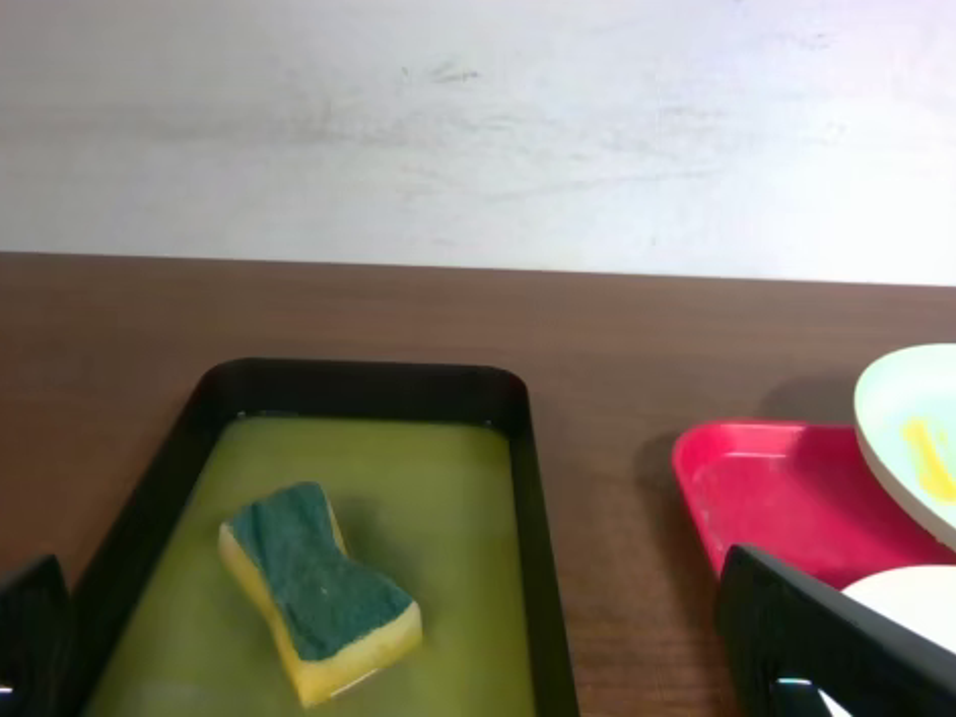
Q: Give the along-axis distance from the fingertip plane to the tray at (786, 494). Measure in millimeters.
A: 211 millimeters more.
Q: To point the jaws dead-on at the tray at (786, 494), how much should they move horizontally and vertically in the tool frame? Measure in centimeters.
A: You'd move 20.8 centimeters to the right and 14.9 centimeters down.
